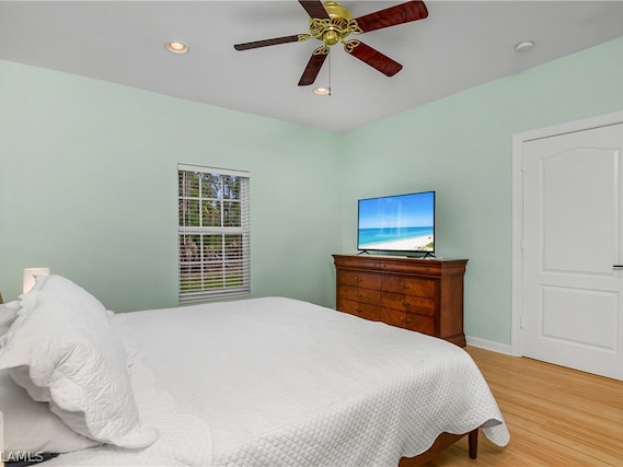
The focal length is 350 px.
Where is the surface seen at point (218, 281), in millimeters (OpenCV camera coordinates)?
(-1103, 571, 4114)

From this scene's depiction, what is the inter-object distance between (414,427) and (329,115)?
12.4ft

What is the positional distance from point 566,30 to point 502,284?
2185 mm

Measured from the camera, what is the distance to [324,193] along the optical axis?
16.4 ft

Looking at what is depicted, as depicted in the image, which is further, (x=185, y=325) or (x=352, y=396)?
(x=185, y=325)

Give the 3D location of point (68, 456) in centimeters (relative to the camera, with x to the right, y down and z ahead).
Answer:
(-63, 58, 90)

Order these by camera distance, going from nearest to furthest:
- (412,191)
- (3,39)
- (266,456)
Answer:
1. (266,456)
2. (3,39)
3. (412,191)

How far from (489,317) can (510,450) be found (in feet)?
5.97

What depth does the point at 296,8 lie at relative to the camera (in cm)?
229

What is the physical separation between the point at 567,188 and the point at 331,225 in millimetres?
2871

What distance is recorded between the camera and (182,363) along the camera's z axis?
59.7 inches

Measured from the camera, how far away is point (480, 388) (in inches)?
65.7

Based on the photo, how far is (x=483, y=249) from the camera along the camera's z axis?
3521 mm

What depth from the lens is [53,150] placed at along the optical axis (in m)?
3.18

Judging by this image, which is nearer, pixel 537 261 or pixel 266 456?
pixel 266 456

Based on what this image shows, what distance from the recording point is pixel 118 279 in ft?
11.4

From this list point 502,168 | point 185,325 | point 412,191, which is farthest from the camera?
point 412,191

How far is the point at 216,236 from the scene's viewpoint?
13.5ft

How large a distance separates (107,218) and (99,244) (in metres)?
0.27

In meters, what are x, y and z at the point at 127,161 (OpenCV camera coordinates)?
(-1.86, -0.73, 3.52)

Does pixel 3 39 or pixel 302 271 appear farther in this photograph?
pixel 302 271

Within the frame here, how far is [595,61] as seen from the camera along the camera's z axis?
2.78 meters

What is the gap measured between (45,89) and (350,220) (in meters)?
3.71
